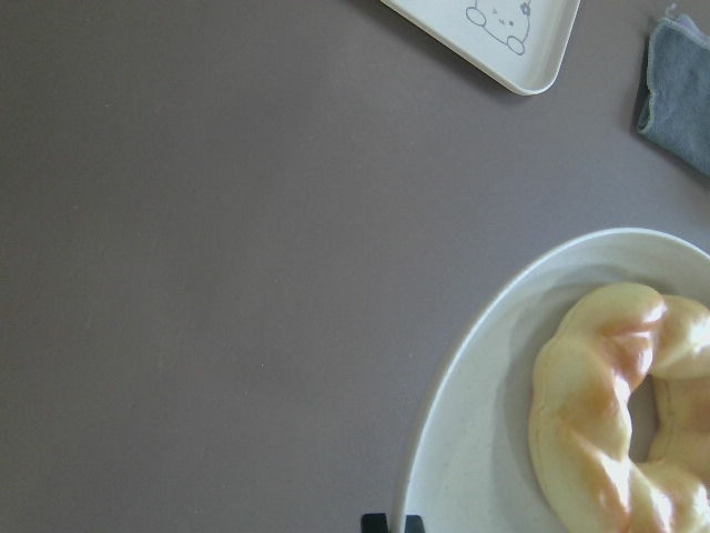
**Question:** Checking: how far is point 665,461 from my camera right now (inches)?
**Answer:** about 8.2 inches

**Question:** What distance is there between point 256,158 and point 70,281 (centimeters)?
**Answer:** about 12.8 centimeters

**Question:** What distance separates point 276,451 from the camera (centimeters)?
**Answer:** about 32.3 centimeters

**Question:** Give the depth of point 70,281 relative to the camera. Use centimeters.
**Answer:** about 28.0 centimeters

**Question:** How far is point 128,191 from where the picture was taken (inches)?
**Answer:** about 11.5 inches

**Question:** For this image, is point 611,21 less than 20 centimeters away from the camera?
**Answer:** no

